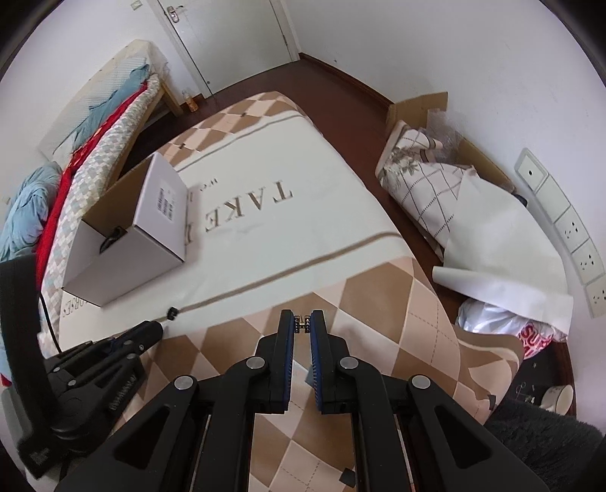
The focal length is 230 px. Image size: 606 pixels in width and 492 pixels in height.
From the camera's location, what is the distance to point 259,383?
69mm

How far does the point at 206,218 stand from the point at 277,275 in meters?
0.114

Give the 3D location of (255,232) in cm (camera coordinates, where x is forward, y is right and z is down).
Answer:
(20.9, -4.1, -2.2)

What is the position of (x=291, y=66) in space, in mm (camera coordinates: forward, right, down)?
(1523, -81, -1654)

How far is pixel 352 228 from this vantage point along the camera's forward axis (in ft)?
0.613

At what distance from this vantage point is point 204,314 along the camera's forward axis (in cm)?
18.6

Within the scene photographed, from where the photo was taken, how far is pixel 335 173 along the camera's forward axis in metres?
0.219

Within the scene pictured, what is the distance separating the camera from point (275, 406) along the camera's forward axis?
0.201 ft

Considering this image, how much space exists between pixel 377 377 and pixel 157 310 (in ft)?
0.720

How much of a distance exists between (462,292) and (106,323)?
2.060 ft

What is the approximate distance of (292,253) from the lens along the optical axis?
0.626 feet

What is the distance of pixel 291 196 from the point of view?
21.8 cm

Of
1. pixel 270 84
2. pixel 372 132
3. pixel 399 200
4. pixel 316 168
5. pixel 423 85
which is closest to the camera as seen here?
pixel 316 168

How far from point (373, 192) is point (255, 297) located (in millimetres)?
672

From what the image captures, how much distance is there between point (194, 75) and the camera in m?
1.404

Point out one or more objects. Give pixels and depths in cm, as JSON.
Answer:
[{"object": "bedspread", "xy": [288, 234], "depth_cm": 19.9}]

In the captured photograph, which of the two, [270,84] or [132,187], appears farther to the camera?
[270,84]

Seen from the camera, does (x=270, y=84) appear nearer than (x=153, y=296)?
No
